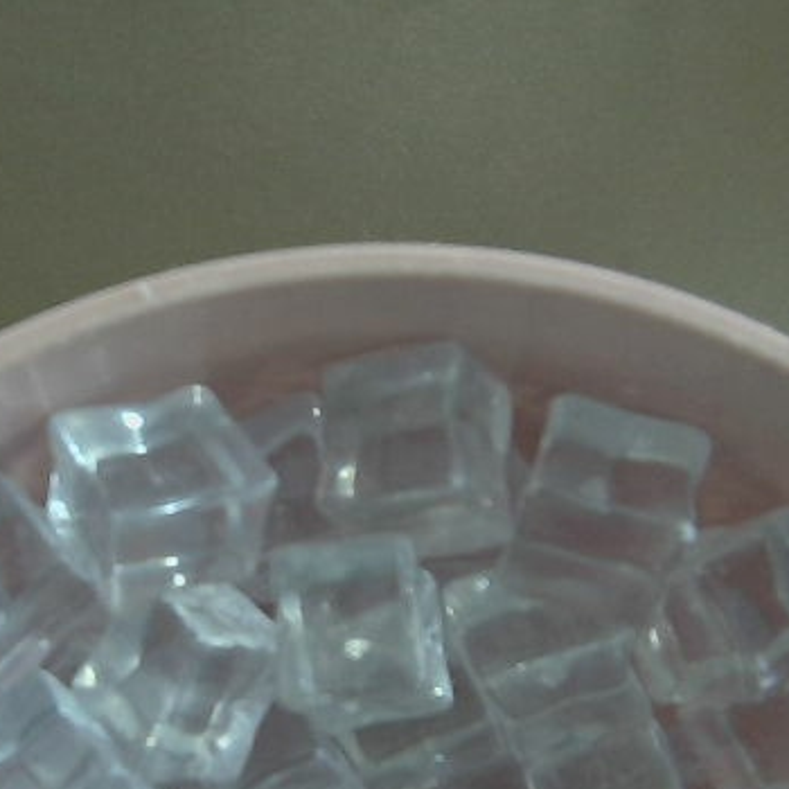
Query: Hit the ice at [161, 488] from its left side, as seen in the image: would it move toward the picture's middle?
Result: yes
Query: Cutting the print down the middle and keeping only the right piece, would you still have most of the ice?
Result: no
